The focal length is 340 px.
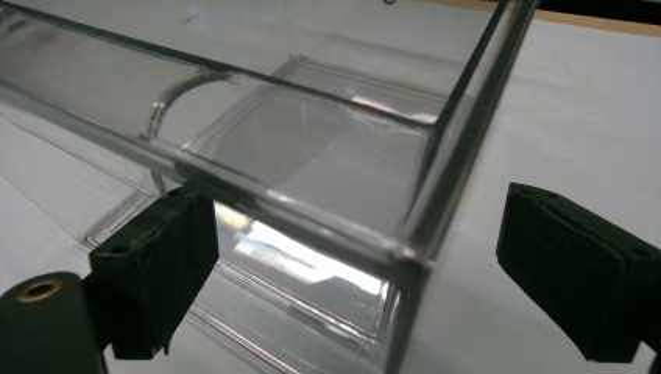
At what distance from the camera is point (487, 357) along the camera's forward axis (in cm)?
12.4

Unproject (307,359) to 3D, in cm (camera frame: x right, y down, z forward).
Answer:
(-0.8, 6.5, 12.7)

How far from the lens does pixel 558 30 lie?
0.932ft

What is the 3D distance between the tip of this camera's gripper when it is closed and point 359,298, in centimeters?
5.0

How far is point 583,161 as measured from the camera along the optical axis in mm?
186

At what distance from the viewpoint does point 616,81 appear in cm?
23.3

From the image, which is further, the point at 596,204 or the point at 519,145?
the point at 519,145

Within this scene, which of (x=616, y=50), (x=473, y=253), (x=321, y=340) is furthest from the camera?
(x=616, y=50)

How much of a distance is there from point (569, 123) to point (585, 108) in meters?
0.022

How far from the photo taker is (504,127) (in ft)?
0.677

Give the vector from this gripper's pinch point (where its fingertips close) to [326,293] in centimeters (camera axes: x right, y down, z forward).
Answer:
(-1.0, 3.9, 3.1)

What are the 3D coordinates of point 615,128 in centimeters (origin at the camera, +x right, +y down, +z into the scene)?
(17.1, -3.5, 20.2)

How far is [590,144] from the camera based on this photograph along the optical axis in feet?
0.638

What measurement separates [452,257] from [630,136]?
143mm

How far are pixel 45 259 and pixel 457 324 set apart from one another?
0.619 ft

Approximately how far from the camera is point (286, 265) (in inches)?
6.02

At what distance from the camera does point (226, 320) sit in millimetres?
138

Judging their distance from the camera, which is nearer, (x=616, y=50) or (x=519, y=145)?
(x=519, y=145)

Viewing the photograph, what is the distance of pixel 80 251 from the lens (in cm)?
16.2

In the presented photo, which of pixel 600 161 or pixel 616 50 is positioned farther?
pixel 616 50

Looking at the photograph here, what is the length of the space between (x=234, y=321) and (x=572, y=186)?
0.178 meters

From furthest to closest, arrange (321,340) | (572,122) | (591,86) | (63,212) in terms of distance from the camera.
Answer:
(591,86) → (572,122) → (63,212) → (321,340)

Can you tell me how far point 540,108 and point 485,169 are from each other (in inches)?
2.86

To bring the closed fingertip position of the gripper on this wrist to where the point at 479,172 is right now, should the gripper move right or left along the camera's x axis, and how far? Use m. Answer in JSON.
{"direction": "right", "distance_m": 0.072}

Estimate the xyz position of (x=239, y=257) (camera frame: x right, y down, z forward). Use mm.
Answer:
(-42, 33, 156)

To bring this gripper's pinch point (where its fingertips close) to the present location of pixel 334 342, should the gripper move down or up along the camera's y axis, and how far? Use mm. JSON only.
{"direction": "down", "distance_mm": 53}
